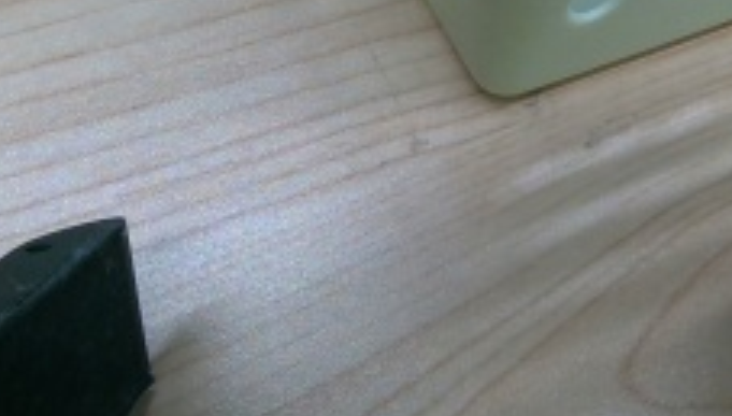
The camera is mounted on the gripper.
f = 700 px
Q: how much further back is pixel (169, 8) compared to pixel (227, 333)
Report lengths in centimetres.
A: 2.7 centimetres
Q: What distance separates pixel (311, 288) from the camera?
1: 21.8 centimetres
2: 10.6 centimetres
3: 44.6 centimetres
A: 2
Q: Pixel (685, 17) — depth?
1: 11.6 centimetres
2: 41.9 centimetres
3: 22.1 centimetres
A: 1
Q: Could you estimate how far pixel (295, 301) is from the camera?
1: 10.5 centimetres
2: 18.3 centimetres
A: 1
